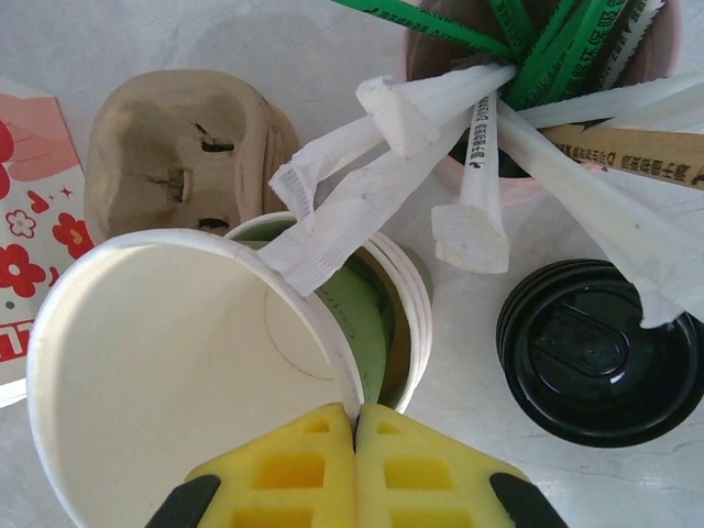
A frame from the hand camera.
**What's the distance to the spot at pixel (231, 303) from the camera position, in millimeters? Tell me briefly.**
The range from the camera to the spot at pixel (231, 303) is 158mm.

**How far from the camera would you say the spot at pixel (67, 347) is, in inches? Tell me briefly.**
The camera sees the spot at pixel (67, 347) at a depth of 4.3in.

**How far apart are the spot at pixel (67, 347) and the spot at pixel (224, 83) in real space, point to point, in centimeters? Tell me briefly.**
The 3D distance between the spot at pixel (67, 347) and the spot at pixel (224, 83) comes to 15.4cm.

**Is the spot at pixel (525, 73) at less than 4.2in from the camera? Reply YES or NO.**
NO

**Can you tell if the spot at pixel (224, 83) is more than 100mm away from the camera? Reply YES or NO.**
YES

